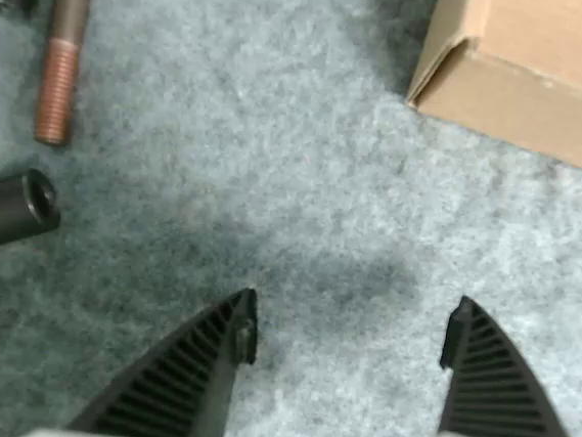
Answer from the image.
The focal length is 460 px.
1. Pick the farther one: point [77, 399] or point [489, 369].
point [77, 399]
2. How far away from the viewer does point [11, 366] sit? In millimeters, please.
131
3. Kindly provide the distance between point [315, 82] and point [393, 360]. In millimeters, please.
89
4. the depth at point [184, 296]? In millimeters, please.
136
5. How far does the camera sit from point [393, 360]? In millimeters, please.
138
6. What's the range from the camera to point [315, 82]? In millimeters, please.
147
7. Taking depth into account, what's the distance between point [77, 399] and point [489, 369]? In millimeters, please.
110
